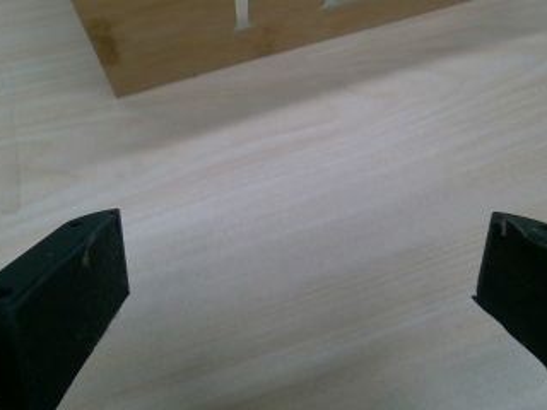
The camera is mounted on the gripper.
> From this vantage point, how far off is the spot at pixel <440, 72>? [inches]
7.1
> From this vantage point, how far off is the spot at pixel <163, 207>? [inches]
5.5
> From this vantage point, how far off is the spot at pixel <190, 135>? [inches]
6.2
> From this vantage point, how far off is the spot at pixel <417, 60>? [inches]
7.3
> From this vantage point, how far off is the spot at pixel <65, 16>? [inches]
7.8
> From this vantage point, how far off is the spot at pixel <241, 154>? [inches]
6.1
